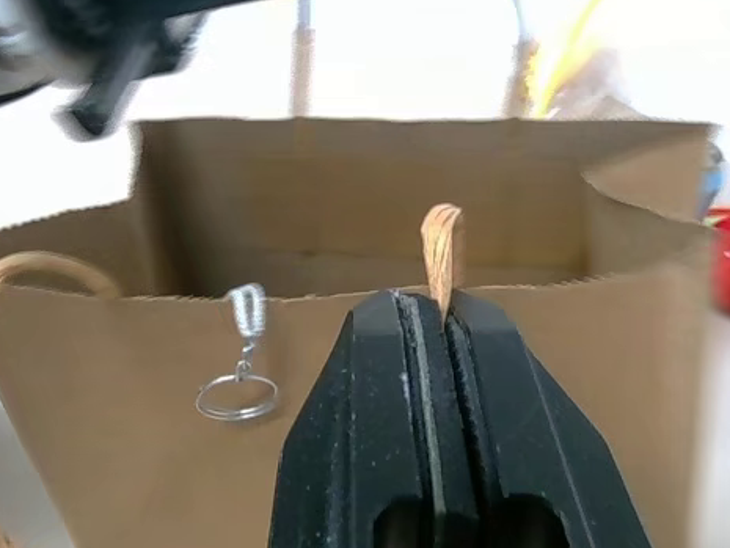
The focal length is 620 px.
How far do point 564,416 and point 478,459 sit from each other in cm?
1.2

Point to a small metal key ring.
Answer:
(237,390)

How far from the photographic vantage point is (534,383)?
0.069 metres

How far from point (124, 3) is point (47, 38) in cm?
2.3

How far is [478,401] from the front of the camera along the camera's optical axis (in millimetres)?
67

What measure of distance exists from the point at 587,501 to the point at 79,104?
177 mm

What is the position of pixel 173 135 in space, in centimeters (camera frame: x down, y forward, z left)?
(-5.5, 24.4, 7.7)

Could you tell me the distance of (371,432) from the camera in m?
0.062

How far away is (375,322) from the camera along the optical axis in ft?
0.259

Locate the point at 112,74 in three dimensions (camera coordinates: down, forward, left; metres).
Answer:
(-0.058, 0.175, 0.073)

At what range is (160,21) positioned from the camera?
16.6cm

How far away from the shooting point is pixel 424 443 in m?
0.062

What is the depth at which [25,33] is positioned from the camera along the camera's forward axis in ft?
0.529

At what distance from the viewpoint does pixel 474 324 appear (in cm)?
7.8
